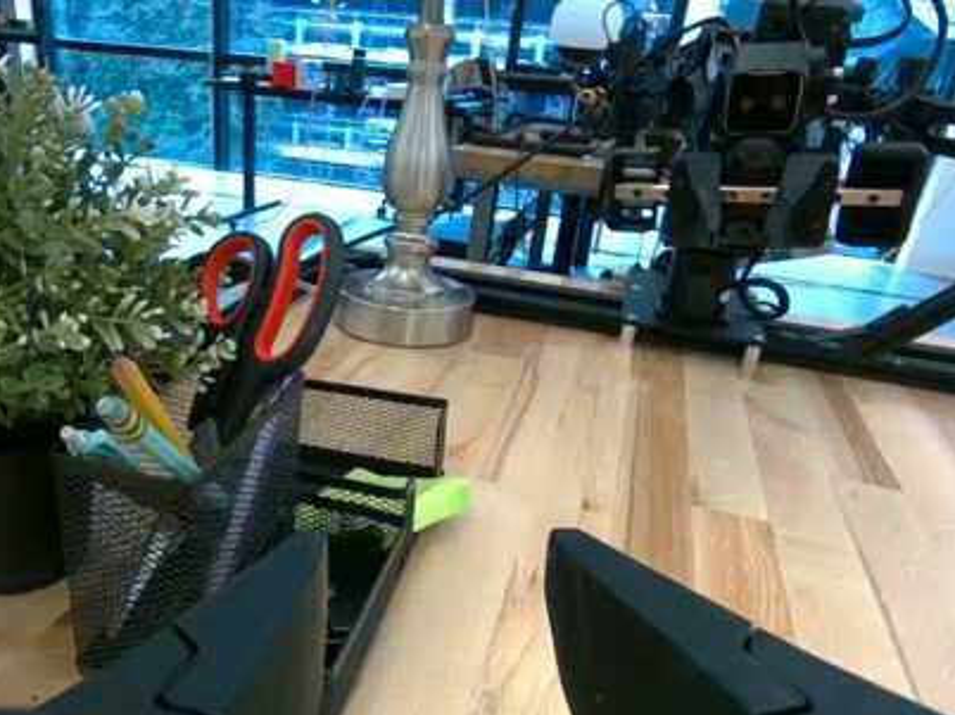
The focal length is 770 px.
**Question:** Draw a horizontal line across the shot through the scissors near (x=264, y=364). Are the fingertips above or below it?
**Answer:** below

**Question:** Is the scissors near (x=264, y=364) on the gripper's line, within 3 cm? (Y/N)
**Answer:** N

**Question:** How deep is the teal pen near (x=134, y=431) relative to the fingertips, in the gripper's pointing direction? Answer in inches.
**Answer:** approx. 5.7 in

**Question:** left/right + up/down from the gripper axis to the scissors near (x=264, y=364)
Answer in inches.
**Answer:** left: 2.2 in and down: 0.9 in

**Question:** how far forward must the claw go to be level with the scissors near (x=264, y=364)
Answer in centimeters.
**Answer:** approx. 20.7 cm

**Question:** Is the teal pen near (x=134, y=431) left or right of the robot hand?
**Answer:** left

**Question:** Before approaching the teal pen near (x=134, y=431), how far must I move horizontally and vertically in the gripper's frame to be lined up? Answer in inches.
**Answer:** left: 3.6 in and down: 1.2 in

